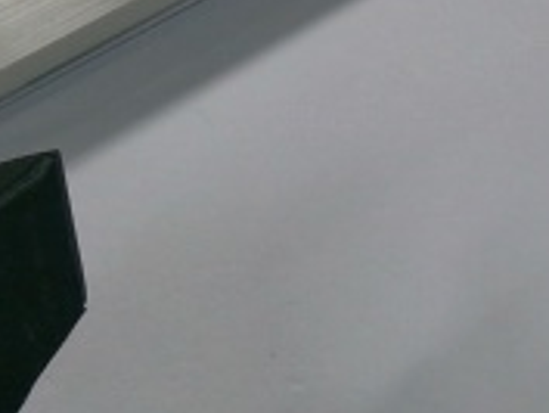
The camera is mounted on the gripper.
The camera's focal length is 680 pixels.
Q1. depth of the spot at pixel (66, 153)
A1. The spot at pixel (66, 153) sits about 22.7 centimeters away.

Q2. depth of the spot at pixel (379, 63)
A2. The spot at pixel (379, 63) sits about 23.6 centimeters away.

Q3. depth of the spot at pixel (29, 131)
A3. The spot at pixel (29, 131) sits about 23.5 centimeters away.

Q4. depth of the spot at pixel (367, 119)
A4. The spot at pixel (367, 119) sits about 22.0 centimeters away.

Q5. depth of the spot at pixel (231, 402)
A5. The spot at pixel (231, 402) sits about 16.8 centimeters away.

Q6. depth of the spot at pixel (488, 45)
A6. The spot at pixel (488, 45) sits about 23.5 centimeters away.

